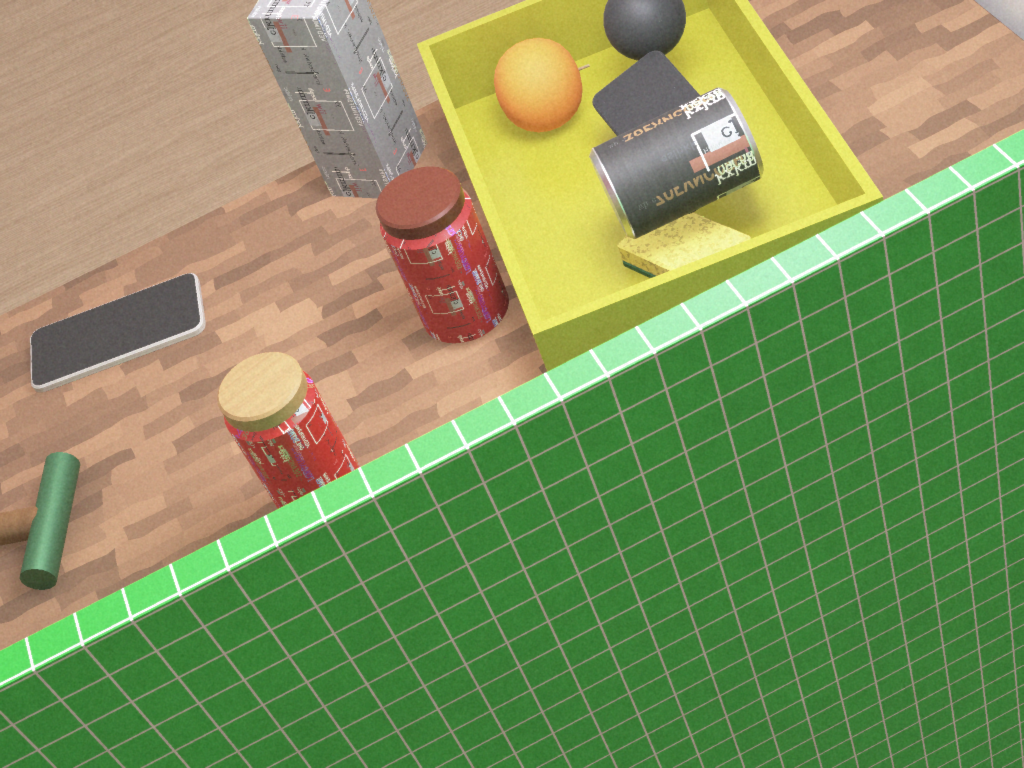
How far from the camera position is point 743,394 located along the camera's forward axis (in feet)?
2.591

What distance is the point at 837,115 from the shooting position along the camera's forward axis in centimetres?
131.0

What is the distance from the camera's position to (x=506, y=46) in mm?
1414

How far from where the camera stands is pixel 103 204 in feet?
9.380

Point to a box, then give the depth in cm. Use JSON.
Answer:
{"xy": [341, 90], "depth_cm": 130.6}

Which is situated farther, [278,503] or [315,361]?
[315,361]

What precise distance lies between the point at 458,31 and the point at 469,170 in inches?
7.23

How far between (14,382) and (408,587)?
2.287 feet

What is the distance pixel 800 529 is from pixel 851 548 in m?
0.047

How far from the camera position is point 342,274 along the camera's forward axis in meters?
1.347

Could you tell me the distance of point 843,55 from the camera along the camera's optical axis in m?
1.356

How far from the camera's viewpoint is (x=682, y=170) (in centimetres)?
116.8

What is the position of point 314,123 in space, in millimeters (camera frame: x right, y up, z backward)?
(-163, 215, -1349)

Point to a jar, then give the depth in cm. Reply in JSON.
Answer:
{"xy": [283, 427], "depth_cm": 107.7}

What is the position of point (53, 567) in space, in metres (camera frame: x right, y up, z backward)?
(-0.335, -0.134, -1.197)

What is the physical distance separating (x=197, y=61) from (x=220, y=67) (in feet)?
0.205

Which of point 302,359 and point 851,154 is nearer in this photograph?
point 851,154

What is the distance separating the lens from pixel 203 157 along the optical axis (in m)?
2.870

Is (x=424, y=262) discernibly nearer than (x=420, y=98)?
Yes
